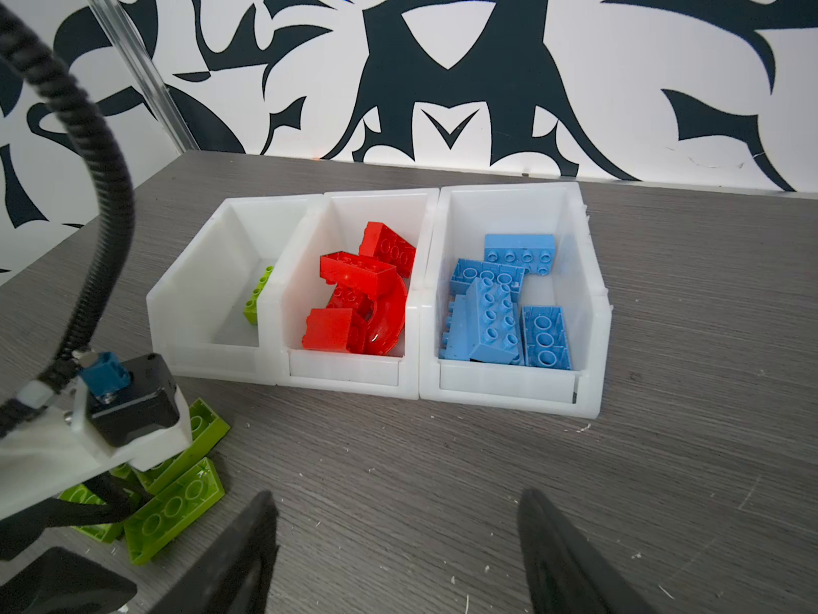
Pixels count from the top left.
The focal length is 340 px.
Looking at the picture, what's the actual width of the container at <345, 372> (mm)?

183 mm.

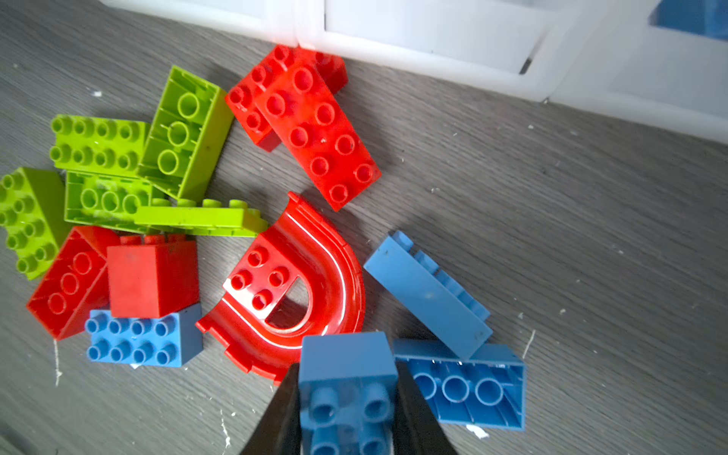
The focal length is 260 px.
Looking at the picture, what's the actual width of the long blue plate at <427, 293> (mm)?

25 mm.

